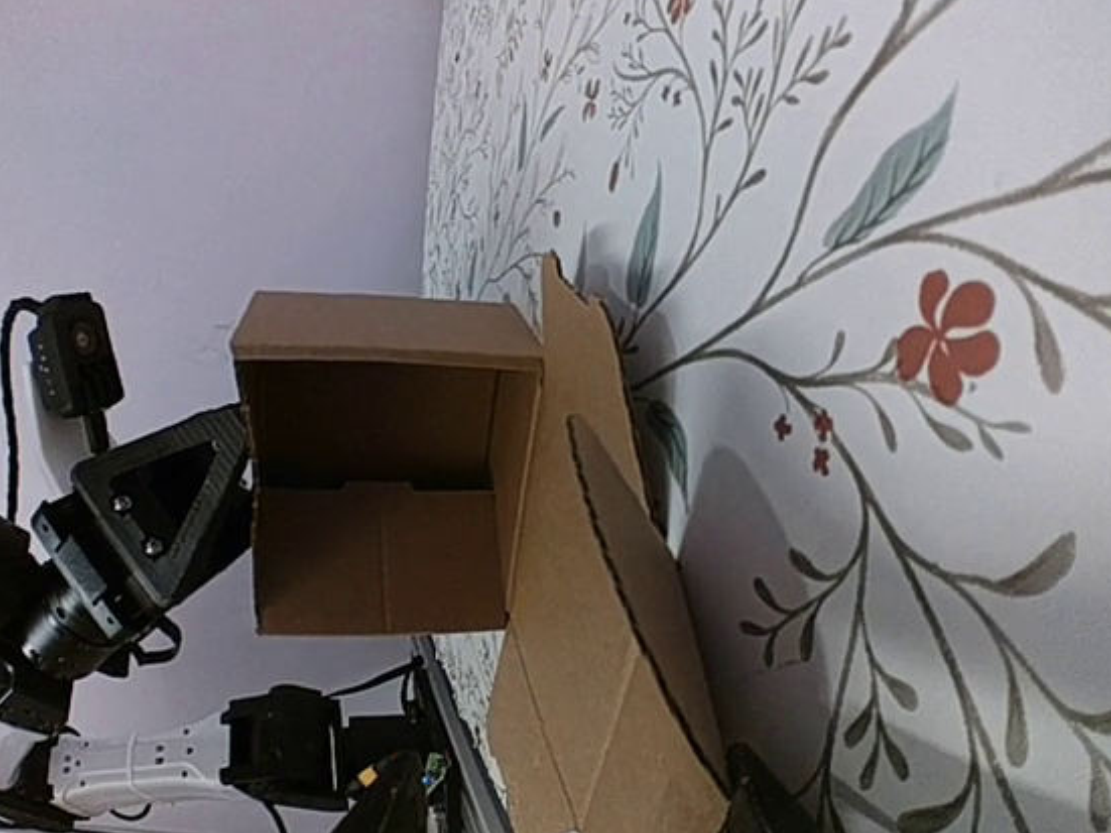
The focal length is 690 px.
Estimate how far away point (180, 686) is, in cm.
65.1
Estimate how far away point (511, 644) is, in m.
0.250
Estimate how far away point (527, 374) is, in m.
0.218
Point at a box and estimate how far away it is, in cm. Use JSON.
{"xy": [390, 408], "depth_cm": 25.4}
